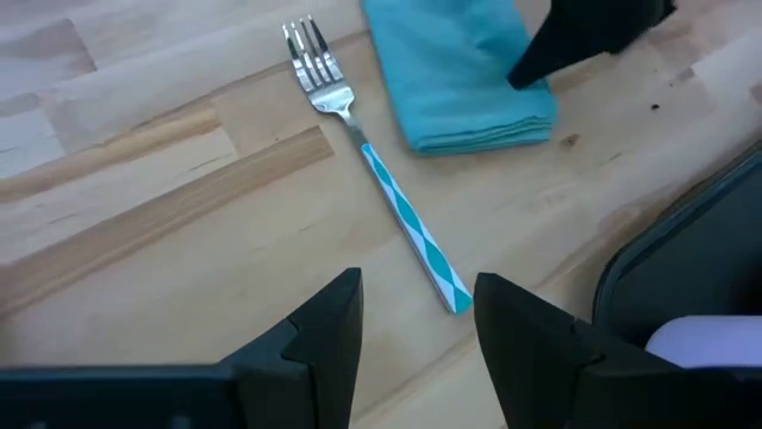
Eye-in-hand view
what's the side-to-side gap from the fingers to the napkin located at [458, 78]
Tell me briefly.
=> Should be 4.2 cm right.
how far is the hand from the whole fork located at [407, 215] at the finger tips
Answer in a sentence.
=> The fingertips are 13.6 cm from the whole fork located at [407, 215].
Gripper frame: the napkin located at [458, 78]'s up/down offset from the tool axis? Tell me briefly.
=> You need 5.6 cm up.
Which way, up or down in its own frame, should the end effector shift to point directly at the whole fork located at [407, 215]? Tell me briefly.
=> Shift down.
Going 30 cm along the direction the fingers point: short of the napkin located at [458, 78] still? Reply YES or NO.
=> NO
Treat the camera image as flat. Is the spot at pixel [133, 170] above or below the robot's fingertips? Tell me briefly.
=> In the camera image, the spot at pixel [133, 170] is above the robot's fingertips.
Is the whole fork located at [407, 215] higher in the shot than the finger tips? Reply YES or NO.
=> YES.
